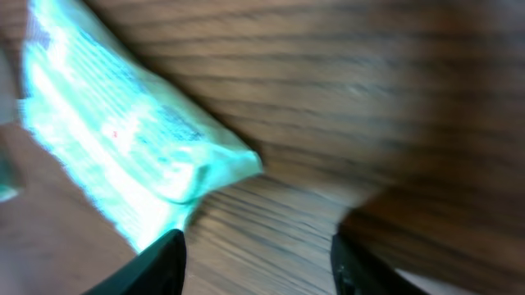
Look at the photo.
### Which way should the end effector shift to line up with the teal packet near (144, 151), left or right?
left

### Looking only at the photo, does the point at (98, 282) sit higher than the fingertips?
no

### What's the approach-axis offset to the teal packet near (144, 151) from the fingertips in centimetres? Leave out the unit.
1.6

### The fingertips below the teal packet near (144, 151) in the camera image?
yes

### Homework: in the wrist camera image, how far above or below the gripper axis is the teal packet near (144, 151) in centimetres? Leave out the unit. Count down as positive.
-2.9

